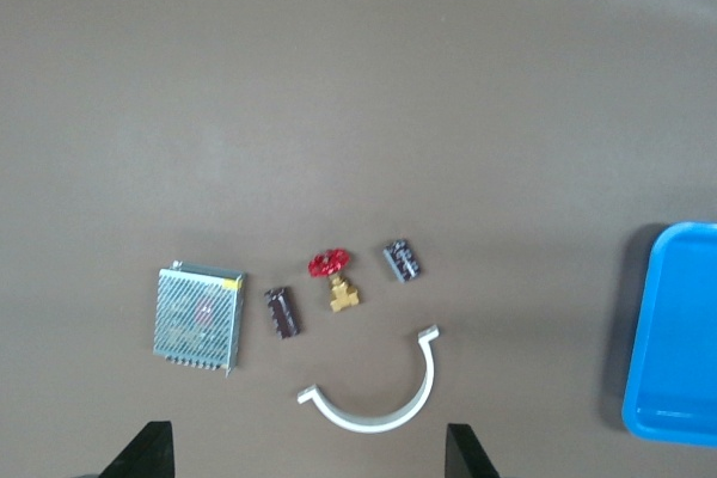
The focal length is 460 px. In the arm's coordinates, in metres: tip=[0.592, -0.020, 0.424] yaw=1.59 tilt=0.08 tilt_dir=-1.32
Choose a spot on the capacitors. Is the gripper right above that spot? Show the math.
Capacitors: at (283, 311)
Where the gripper would land: (356, 288)
Error right in the image ≈ -0.092 m
Error up in the image ≈ -0.027 m
Image right, in the arm's axes = (cos(yaw), sin(yaw)) = (cos(1.59), sin(1.59)) = (-0.019, 1.000)
Image up, in the arm's axes = (-sin(yaw), cos(yaw)) = (-1.000, -0.019)
Move = error right × image right + error up × image up = -0.092 × (-0.019, 1.000) + (-0.027) × (-1.000, -0.019) = (0.029, -0.091) m
Goal = tip + move = (0.592, -0.020) + (0.029, -0.091) = (0.621, -0.111) m
Length of the move = √(0.029² + (-0.091)²) = 0.096 m
Lined up (within 0.02 m)? 0.096 ≥ 0.02, so no
